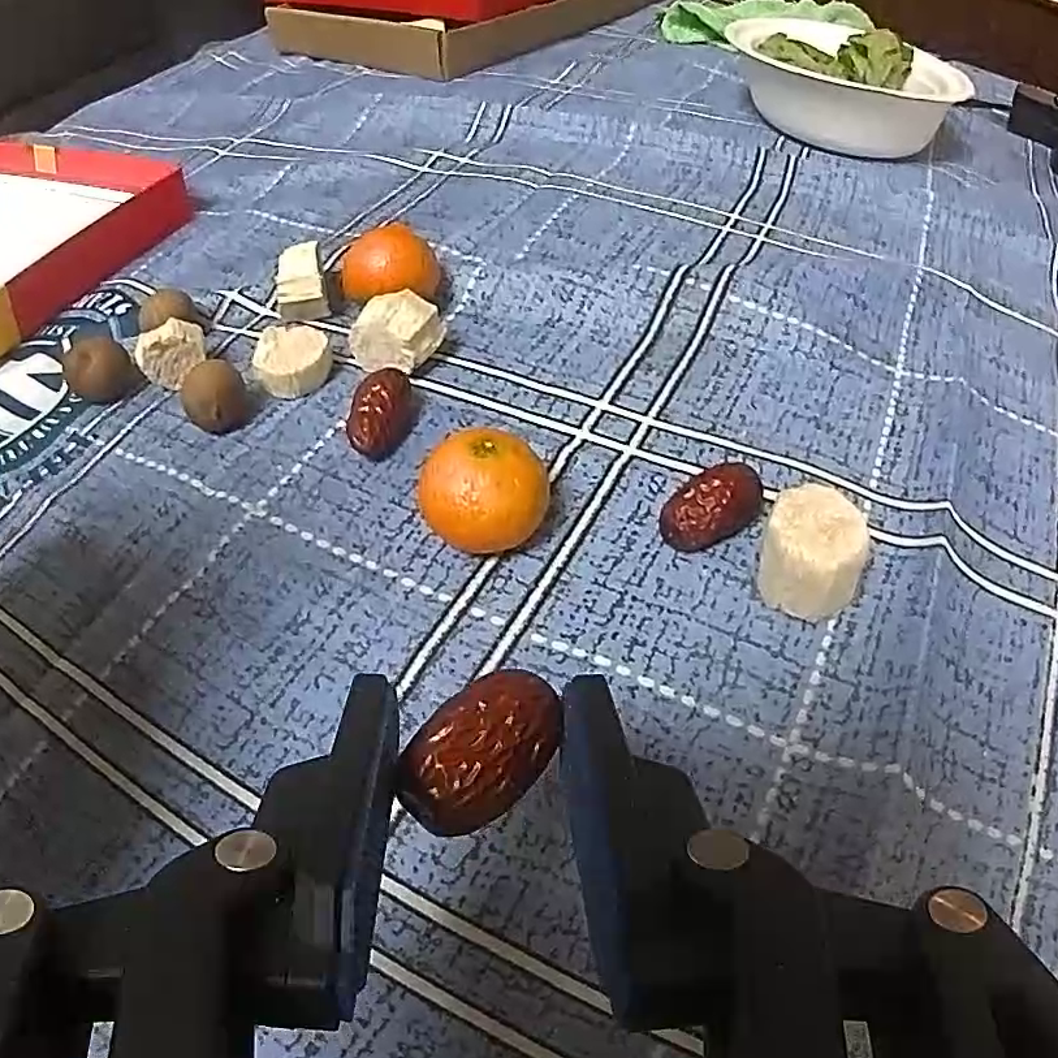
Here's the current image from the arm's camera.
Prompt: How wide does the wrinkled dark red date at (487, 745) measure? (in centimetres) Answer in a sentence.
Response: The width across the wrinkled dark red date at (487, 745) works out to 1.7 centimetres.

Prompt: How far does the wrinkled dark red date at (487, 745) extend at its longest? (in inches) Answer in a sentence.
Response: At full length, the wrinkled dark red date at (487, 745) measures close to 1.1 inches.

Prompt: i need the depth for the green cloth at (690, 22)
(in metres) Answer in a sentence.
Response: In camera coordinates, the green cloth at (690, 22) has a depth of 0.527 metres.

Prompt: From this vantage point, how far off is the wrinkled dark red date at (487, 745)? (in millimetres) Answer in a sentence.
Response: Looking through the camera, the wrinkled dark red date at (487, 745) is about 110 millimetres away.

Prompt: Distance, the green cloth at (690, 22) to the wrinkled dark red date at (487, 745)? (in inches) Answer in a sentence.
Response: The green cloth at (690, 22) and the wrinkled dark red date at (487, 745) sit about 24.1 inches from each other.

